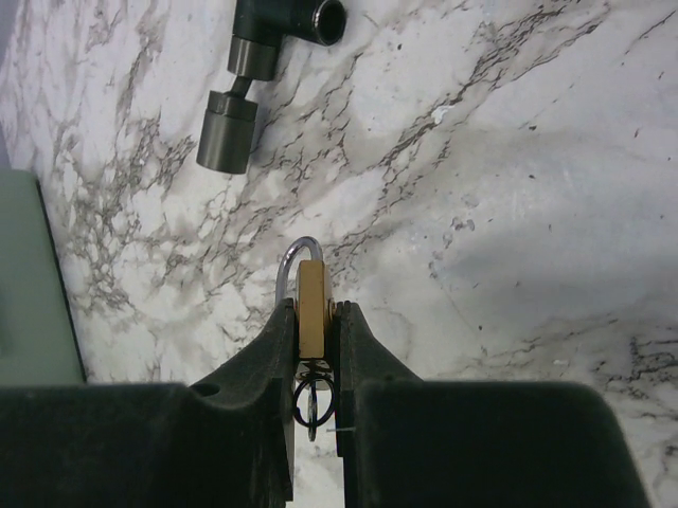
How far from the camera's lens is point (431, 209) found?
0.579 feet

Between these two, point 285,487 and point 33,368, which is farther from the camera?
point 33,368

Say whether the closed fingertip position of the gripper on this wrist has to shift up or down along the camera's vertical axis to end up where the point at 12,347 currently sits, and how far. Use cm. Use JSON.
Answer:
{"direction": "down", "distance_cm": 9.0}

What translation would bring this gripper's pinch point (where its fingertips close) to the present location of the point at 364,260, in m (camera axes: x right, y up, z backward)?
(0.017, 0.018, -0.056)

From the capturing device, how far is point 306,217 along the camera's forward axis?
0.227m

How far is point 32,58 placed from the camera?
1.690 ft

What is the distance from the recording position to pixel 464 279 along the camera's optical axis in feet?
0.562

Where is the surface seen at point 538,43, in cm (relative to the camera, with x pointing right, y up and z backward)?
(6.7, 7.3, -14.0)

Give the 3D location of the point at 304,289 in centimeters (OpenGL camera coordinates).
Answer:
(-1.1, -0.9, -12.1)

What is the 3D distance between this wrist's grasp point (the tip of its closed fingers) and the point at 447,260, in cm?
5.9

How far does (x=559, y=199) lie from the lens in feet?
0.469

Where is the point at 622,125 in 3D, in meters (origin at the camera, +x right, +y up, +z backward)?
(0.088, 0.041, -0.128)

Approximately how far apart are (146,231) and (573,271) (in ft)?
1.103

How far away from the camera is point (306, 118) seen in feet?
0.712

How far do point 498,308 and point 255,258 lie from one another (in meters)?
0.155

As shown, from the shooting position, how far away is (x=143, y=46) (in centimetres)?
32.2

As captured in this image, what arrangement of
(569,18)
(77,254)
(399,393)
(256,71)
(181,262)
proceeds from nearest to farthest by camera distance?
(399,393) → (569,18) → (256,71) → (181,262) → (77,254)

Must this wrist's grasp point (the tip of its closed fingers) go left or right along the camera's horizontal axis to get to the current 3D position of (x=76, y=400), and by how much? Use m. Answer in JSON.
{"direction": "left", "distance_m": 0.016}

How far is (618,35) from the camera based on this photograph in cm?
12.6

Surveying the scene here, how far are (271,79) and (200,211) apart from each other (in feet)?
0.376

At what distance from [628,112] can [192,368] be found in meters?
0.333

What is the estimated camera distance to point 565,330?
148mm

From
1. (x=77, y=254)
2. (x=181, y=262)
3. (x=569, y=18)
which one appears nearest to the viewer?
(x=569, y=18)

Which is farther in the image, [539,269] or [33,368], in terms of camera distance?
[33,368]

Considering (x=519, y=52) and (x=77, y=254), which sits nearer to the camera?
(x=519, y=52)

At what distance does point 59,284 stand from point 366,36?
55.5cm

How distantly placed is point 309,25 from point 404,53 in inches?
1.74
